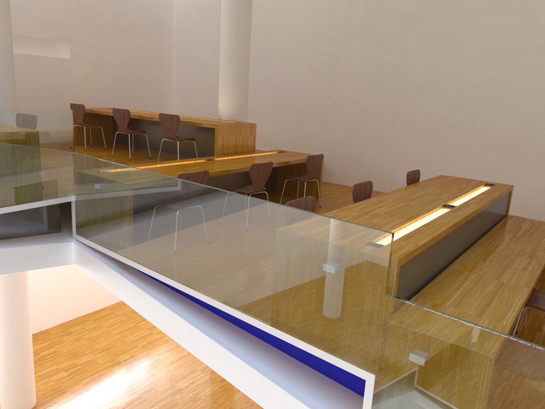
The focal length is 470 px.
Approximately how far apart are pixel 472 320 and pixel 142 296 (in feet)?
7.97

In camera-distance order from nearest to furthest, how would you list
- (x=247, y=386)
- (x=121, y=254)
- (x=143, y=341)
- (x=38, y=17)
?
(x=247, y=386) < (x=121, y=254) < (x=38, y=17) < (x=143, y=341)

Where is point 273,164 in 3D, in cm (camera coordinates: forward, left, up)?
(550, -2, 46)

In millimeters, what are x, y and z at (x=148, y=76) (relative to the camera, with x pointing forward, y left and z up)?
(9216, 2427, 2499)

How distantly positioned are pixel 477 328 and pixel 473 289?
0.90 m

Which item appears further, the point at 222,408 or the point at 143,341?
the point at 143,341

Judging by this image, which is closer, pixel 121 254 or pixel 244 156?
pixel 121 254

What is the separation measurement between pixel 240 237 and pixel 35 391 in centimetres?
550

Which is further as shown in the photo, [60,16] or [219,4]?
[219,4]

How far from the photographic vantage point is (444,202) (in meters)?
3.88

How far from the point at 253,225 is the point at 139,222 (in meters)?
1.24

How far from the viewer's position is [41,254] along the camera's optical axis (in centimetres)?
414

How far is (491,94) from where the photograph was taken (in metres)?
6.21

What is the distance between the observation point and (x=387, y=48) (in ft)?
22.8

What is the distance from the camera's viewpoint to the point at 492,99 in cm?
621

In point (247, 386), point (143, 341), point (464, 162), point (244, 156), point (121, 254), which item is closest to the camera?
point (247, 386)

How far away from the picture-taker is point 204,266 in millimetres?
3258

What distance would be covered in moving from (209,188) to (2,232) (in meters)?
2.18

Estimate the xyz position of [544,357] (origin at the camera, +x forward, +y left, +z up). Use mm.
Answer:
(1914, -1104, -621)

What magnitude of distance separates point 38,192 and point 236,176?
2.60 m

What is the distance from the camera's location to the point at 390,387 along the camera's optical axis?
241 cm

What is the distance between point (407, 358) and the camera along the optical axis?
2.32m

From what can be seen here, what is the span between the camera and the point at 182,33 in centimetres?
932
